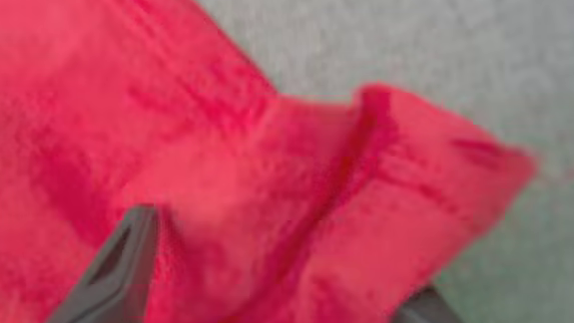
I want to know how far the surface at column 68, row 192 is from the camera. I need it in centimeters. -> 12.6 centimeters
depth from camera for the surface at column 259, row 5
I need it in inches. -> 5.1 inches
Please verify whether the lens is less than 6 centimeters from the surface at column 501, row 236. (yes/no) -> No
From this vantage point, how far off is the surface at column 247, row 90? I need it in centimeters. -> 12.2 centimeters
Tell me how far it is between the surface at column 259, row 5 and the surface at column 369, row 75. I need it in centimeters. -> 3.5 centimeters
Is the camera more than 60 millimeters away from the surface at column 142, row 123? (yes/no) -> Yes
